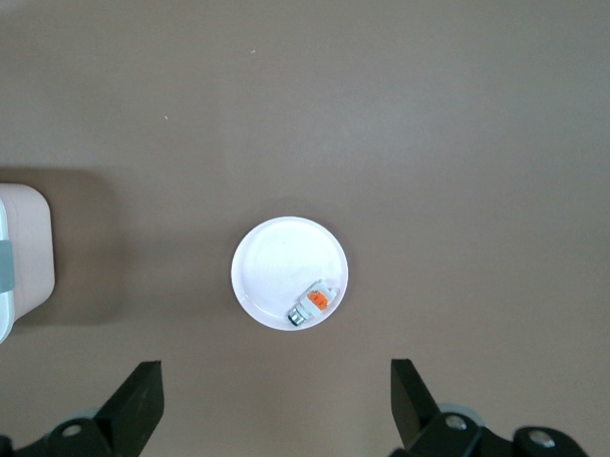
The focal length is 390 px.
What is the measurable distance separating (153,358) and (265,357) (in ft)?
0.62

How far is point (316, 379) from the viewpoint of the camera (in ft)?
2.16

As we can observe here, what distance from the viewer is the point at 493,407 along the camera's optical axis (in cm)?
66.9

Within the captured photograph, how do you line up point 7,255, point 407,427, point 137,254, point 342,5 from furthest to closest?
point 137,254 > point 342,5 > point 7,255 > point 407,427

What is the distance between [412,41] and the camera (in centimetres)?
58.2

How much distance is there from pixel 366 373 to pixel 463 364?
164mm

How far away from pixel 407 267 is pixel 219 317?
0.32 m

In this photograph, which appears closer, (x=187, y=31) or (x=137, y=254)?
(x=187, y=31)

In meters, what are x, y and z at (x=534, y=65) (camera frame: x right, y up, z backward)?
(0.351, 0.250, -0.589)

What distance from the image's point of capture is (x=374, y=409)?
668 millimetres

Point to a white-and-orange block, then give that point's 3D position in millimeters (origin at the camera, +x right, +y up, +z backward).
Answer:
[311, 304], at (10, -119, -611)

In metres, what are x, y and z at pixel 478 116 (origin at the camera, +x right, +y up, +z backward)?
(0.269, 0.174, -0.599)

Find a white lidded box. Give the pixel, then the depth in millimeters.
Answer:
[20,254], 512 millimeters

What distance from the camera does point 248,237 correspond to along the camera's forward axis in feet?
1.99

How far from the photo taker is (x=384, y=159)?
0.61 m

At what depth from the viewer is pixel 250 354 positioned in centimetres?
65.1

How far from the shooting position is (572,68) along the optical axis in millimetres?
590

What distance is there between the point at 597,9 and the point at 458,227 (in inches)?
15.05

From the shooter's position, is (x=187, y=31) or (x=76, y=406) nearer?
(x=187, y=31)

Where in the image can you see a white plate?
[276, 259]
